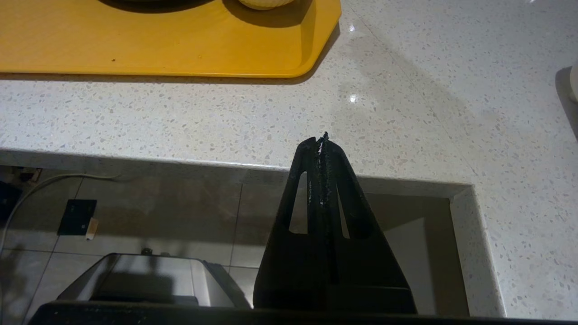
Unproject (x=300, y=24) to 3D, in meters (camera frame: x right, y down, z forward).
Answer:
(0.011, -0.145, 0.305)

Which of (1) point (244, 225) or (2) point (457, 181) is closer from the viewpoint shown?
(2) point (457, 181)

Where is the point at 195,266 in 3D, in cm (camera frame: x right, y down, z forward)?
(-25.3, 27.6, 78.0)

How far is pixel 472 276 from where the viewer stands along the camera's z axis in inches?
9.46

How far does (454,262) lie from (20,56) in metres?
0.461

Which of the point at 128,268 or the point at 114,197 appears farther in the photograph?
the point at 114,197

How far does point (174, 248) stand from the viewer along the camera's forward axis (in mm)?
1034

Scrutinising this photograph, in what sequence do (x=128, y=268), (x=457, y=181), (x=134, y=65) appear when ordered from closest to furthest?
(x=457, y=181), (x=134, y=65), (x=128, y=268)

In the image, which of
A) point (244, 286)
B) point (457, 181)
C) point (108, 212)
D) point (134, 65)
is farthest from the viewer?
point (108, 212)

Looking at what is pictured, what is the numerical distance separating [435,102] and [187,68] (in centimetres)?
24.0

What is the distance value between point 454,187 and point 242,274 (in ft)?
2.919

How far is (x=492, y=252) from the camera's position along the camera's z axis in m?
0.224

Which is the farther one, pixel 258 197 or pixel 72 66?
pixel 258 197

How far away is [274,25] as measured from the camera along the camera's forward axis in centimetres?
30.5

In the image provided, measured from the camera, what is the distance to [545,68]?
0.315 metres

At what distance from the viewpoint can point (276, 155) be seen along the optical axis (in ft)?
0.821

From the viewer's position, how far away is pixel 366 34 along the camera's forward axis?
12.62 inches

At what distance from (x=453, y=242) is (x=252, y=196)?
89.6 centimetres

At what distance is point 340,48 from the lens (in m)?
0.310

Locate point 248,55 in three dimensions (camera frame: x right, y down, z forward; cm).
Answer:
(-4.1, -10.6, 28.8)

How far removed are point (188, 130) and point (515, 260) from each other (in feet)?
0.930

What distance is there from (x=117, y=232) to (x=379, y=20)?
1.101 meters

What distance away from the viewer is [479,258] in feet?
0.765
